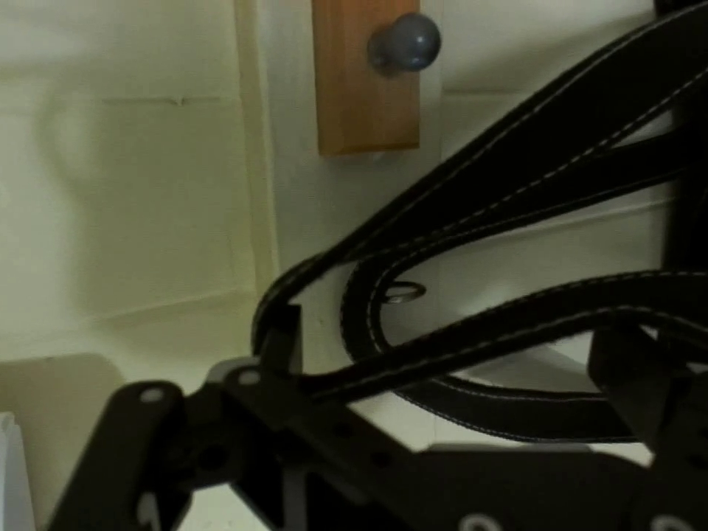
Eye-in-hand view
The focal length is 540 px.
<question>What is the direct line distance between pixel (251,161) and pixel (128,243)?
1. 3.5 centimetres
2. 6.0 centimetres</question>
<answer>2</answer>
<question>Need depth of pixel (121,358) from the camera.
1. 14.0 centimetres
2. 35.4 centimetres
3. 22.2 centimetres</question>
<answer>3</answer>
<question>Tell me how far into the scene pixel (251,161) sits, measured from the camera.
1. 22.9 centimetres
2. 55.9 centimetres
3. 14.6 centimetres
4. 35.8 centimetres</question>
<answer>1</answer>
